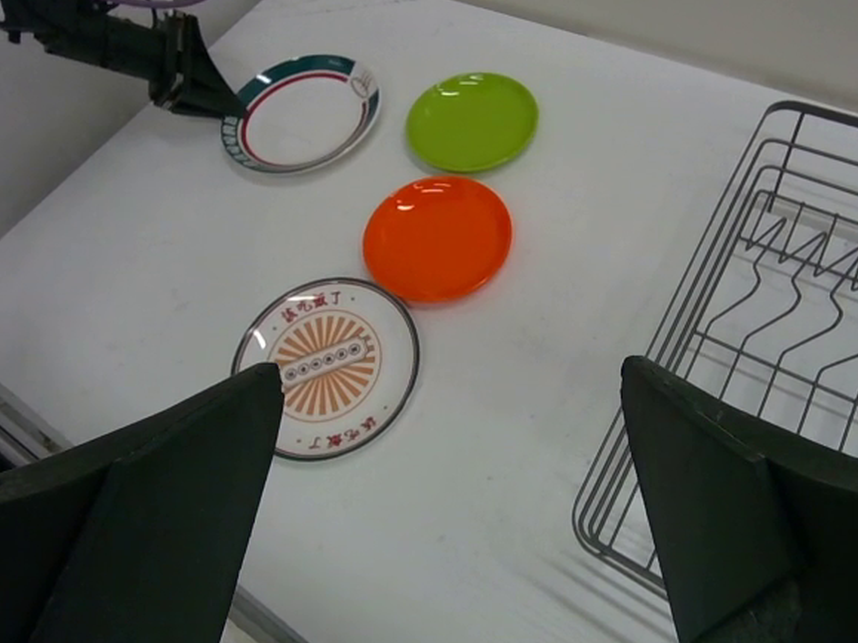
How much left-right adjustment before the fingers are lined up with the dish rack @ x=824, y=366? right by 299 millimetres
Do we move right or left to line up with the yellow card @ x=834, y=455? not in the image
